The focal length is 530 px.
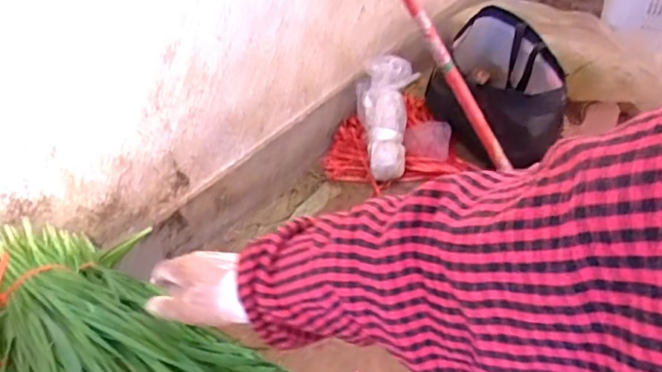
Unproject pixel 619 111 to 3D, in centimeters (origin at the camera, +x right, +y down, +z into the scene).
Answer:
(70.3, -18.0, 130.4)

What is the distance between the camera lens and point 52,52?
758 mm

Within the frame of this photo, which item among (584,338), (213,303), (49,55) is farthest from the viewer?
(49,55)

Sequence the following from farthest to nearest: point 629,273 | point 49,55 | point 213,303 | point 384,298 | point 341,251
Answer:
point 49,55
point 213,303
point 341,251
point 384,298
point 629,273

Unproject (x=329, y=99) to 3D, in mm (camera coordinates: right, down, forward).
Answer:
(-3, -211, 1300)

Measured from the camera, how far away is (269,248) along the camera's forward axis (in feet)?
1.471

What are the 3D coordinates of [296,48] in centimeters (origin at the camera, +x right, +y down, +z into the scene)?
(-7.2, -28.6, 111.6)

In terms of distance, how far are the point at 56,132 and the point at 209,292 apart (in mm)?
430

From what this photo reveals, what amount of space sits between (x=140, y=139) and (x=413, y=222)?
667 millimetres

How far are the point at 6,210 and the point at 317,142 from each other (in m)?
0.734

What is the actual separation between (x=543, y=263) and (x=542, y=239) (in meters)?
0.011

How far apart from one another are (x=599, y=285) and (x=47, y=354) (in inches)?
22.32

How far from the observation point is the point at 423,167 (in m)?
1.232

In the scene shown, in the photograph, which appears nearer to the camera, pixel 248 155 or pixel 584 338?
pixel 584 338

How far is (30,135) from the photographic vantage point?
0.755 meters

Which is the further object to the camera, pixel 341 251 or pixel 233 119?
pixel 233 119

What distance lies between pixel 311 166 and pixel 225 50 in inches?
15.59

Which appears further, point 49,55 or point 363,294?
point 49,55

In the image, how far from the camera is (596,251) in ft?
0.726

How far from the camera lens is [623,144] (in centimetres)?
21.8

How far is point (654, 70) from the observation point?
1.268 meters

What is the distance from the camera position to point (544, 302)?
0.826ft

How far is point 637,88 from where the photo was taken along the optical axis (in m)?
1.257
